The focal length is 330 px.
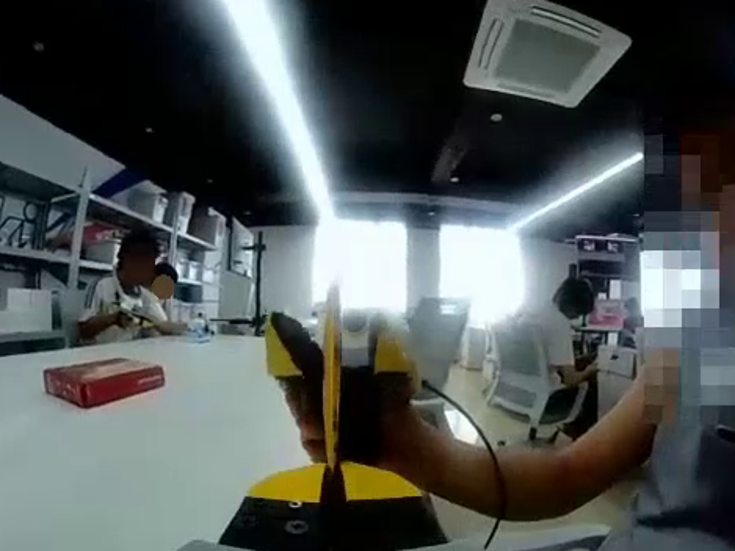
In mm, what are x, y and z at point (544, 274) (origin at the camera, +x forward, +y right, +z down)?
(5327, 3149, -86)

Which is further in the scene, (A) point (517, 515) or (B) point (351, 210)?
(B) point (351, 210)

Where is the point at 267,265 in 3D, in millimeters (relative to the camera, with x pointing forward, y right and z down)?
(5244, -1622, -184)

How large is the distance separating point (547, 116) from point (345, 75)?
190.8 cm

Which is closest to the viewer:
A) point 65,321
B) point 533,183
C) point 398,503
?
point 398,503

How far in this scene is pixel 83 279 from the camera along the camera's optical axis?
2225 mm

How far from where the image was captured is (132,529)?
0.506 feet

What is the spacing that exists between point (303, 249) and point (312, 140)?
214.6 centimetres

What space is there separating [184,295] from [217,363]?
3.470 m

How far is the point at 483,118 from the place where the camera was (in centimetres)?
285.8

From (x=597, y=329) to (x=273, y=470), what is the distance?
295.6cm

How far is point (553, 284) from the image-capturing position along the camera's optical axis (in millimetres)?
5291

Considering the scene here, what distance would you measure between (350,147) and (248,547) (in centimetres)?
402.7

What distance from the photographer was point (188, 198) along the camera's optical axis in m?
3.708

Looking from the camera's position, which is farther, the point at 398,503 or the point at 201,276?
the point at 201,276

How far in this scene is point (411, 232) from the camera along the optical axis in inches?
213.68

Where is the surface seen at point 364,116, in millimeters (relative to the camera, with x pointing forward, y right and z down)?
(3095, -10, -1611)

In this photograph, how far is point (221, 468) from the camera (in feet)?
0.988

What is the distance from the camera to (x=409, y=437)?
0.257m

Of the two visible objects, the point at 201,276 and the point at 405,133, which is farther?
the point at 201,276

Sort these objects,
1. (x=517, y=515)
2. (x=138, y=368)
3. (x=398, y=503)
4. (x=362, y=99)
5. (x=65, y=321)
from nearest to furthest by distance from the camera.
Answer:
(x=398, y=503) → (x=517, y=515) → (x=138, y=368) → (x=65, y=321) → (x=362, y=99)

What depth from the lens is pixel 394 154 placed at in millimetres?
3866

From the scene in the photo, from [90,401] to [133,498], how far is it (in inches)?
12.69
